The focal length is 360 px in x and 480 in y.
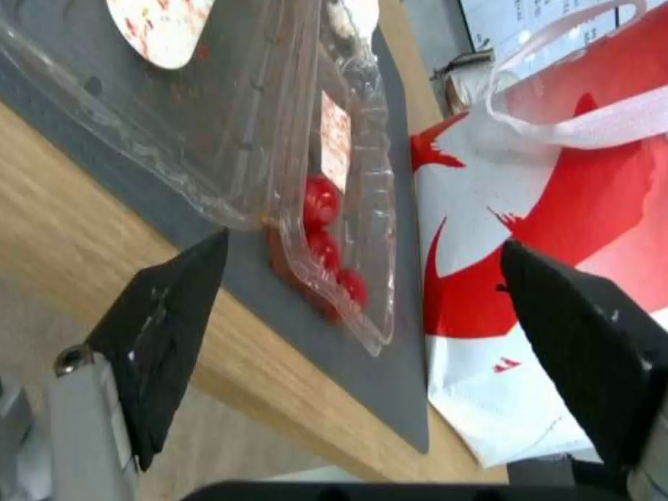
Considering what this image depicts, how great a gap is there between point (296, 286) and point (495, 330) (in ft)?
0.676

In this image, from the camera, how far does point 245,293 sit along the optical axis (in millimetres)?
159

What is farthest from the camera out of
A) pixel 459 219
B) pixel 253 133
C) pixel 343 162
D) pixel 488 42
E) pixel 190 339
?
pixel 488 42

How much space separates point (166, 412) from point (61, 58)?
8.9 cm

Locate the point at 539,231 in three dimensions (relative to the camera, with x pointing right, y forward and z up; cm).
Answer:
(17.3, 29.7, 1.2)

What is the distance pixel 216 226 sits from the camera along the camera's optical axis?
151 mm

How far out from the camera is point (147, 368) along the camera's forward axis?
78mm

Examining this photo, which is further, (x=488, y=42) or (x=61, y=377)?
(x=488, y=42)

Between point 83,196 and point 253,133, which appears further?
point 253,133

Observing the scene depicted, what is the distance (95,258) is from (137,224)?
1.7cm

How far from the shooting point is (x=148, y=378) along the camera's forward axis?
0.257ft

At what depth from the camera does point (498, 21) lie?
3.017m

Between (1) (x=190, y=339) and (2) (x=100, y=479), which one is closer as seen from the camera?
(2) (x=100, y=479)

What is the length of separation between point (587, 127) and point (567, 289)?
0.738 feet

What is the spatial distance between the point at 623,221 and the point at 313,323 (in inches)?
9.67

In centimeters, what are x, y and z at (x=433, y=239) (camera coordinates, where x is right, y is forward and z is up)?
(10.7, 38.1, 0.9)

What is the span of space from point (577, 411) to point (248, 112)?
0.533 feet

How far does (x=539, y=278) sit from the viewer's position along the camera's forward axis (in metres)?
0.103

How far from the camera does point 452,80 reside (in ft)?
6.765

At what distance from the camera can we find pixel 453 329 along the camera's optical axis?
331mm

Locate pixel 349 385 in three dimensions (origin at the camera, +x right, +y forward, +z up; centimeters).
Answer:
(1.0, 22.0, -6.3)

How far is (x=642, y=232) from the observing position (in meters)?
0.261

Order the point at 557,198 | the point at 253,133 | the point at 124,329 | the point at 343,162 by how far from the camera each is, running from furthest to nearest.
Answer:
the point at 557,198
the point at 343,162
the point at 253,133
the point at 124,329
